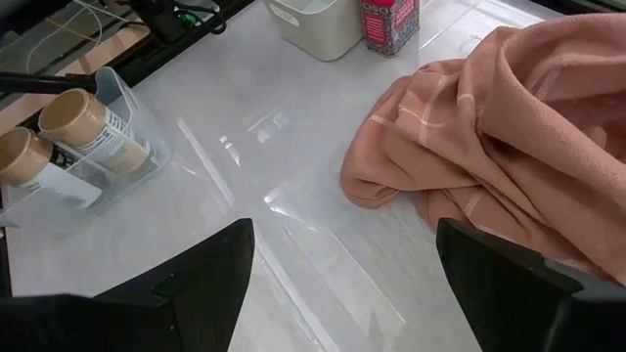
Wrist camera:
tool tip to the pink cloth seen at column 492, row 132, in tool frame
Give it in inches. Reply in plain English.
4.7 in to the right, 0.1 in up and 5.6 in forward to reach the pink cloth seen at column 492, row 132.

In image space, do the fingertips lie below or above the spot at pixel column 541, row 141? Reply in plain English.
In the camera image, the fingertips are below the spot at pixel column 541, row 141.

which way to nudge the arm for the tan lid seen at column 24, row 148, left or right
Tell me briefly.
Confirmed: left.

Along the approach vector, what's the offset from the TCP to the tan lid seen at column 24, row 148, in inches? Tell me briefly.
Still 8.1 in.

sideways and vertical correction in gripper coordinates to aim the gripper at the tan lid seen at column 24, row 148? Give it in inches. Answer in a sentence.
The sideways and vertical offset from the gripper's axis to the tan lid seen at column 24, row 148 is 12.0 in to the left and 1.1 in down.

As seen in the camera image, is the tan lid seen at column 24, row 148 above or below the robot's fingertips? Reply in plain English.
The tan lid seen at column 24, row 148 appears above the robot's fingertips in the camera image.

